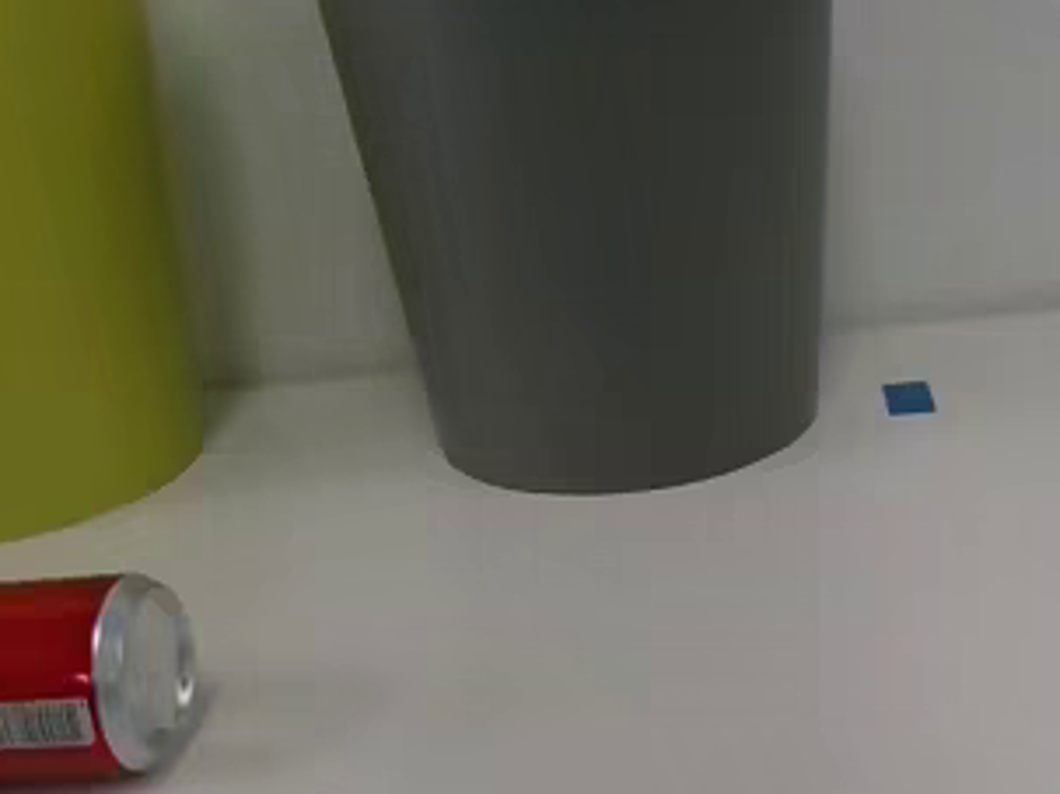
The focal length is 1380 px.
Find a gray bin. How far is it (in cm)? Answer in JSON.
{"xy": [592, 120], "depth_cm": 44.2}
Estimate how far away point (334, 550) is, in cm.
49.1
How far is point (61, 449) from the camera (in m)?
0.530
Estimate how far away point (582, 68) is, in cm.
43.3
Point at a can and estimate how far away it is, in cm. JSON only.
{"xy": [89, 680], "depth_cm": 33.9}
